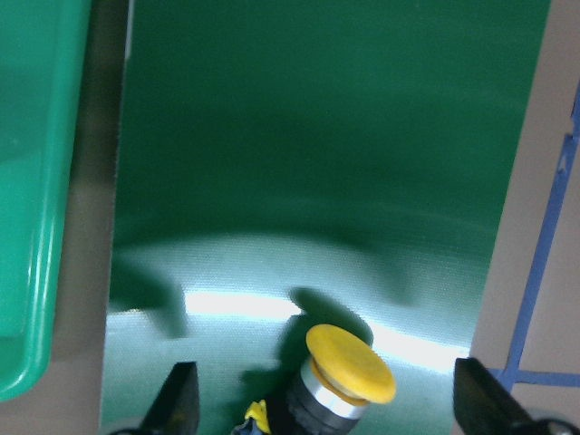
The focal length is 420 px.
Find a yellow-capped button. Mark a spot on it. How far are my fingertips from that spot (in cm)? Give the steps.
Where the fingertips would meet: at (322, 369), depth ≈ 16.0 cm
Yellow-capped button: at (349, 364), depth ≈ 15.9 cm
Forward = object depth − fingertip depth = 15.9 − 16.0 = -0.1 cm
Right of the fingertips ≈ 1.0 cm
Down from the fingertips ≈ -0.2 cm
Straight-line distance = √(forward² + right² + down²) = √((-0.1)² + 1.0² + (-0.2)²) = 1.0 cm
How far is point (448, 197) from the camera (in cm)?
16.6
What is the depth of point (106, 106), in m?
0.204
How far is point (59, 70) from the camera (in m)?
0.178
